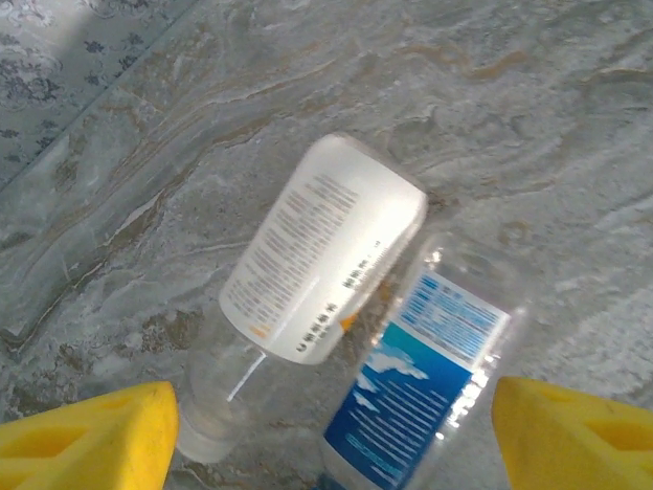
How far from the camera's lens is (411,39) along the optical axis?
0.241 meters

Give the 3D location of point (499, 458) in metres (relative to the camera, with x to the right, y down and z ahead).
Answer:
(0.087, 0.108, 0.203)

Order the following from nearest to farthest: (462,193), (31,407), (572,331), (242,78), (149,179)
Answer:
(572,331) < (462,193) < (242,78) < (149,179) < (31,407)

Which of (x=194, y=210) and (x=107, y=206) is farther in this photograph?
(x=107, y=206)

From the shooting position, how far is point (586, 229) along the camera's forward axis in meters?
0.198

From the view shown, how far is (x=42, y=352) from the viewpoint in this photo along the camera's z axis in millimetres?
339

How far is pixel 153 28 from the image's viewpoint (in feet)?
1.090

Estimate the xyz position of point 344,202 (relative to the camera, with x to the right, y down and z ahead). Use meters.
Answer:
(0.008, -0.018, 0.178)

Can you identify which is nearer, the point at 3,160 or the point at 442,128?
the point at 442,128

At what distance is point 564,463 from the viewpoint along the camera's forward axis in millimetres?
67

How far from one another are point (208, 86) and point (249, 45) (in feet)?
0.137

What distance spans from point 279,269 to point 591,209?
0.155m

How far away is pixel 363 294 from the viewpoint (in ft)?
0.648

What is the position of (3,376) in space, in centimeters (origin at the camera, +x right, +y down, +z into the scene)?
(-28.1, 11.4, 35.5)

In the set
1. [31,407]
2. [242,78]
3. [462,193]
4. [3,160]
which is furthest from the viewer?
[3,160]

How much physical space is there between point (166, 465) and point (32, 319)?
335 mm

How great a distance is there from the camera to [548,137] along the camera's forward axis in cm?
20.8

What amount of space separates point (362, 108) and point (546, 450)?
21.5cm

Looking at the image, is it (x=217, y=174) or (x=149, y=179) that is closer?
(x=217, y=174)

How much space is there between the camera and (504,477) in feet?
0.662

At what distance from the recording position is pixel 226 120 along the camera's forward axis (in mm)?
288

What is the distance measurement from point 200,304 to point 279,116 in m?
0.138

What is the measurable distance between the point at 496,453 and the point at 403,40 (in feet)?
0.772
